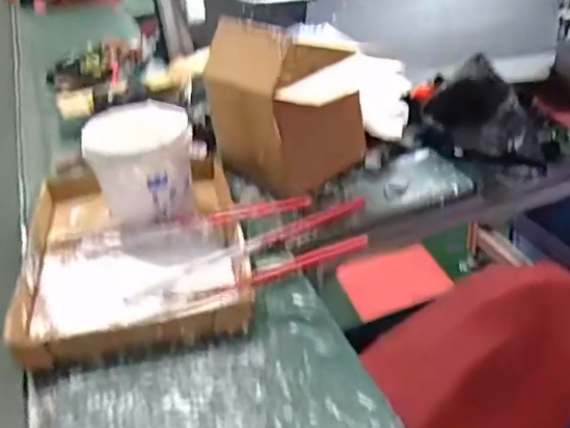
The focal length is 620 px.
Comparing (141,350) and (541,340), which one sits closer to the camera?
(141,350)

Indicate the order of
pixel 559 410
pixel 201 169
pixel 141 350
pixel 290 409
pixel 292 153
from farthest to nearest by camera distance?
pixel 559 410
pixel 201 169
pixel 292 153
pixel 141 350
pixel 290 409

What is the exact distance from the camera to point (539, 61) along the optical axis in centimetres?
83.2

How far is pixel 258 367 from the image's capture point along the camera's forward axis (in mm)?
563

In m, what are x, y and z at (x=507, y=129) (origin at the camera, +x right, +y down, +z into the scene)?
(0.284, -0.108, 0.793)

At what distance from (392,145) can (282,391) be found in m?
0.413

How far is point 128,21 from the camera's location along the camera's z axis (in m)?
1.539

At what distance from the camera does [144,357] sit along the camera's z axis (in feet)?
1.890

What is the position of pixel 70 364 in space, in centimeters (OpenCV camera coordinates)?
(-19.7, 13.7, 55.9)

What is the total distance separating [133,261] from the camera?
2.250ft

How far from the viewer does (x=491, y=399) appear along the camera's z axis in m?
1.140

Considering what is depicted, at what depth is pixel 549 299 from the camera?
4.029 feet

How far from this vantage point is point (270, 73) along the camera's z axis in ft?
2.248

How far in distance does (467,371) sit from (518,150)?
21.70 inches

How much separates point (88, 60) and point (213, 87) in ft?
1.327

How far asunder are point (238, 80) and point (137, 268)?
239mm

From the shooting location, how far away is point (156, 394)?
532mm

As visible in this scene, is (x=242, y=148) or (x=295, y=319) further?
(x=242, y=148)

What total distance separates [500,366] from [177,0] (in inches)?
34.43

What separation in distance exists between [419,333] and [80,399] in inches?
32.03

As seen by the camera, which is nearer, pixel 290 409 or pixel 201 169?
pixel 290 409

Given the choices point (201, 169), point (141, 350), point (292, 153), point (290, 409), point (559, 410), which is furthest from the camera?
point (559, 410)

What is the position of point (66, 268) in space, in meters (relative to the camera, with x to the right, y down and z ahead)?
(-0.243, 0.061, 0.681)
